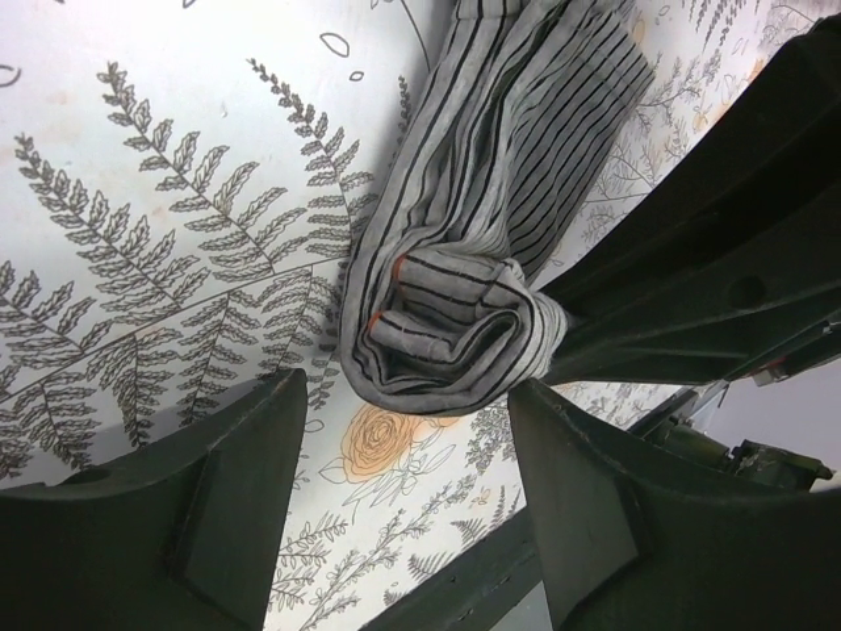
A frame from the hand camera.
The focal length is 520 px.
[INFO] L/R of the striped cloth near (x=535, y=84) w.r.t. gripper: right
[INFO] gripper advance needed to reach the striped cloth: 7 cm
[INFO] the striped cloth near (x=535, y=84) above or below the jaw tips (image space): above
